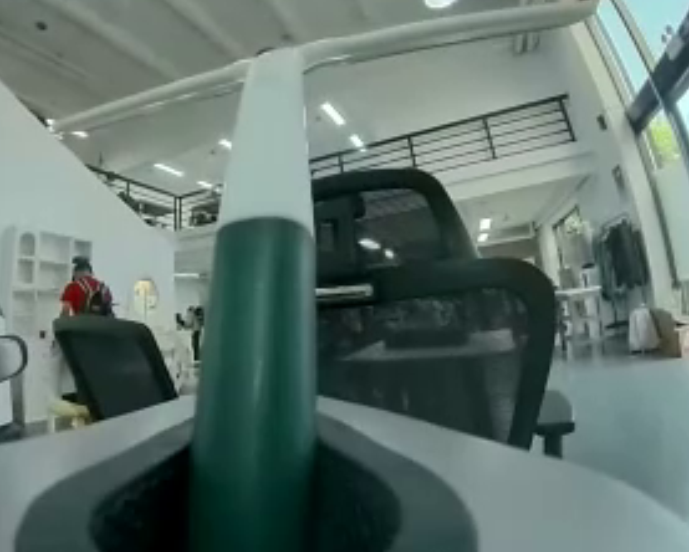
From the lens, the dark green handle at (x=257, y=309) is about 8 cm away.
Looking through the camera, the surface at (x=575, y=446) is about 205 cm away.
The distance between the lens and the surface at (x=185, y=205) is 638 cm.
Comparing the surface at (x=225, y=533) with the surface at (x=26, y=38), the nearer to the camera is the surface at (x=225, y=533).
